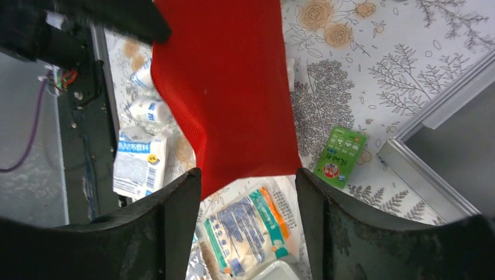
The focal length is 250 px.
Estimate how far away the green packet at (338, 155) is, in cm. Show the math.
True size ≈ 3.3 cm
Edge pixels: (324, 149), (355, 163)
Size in the image = √((355 − 324)² + (163 − 149)²) = 34 px
Distance from the camera = focal length × true size / size in the image = 250 × 3.3 / 34 = 24.3 cm
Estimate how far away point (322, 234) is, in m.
0.096
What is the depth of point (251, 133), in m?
0.182
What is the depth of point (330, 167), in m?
0.253
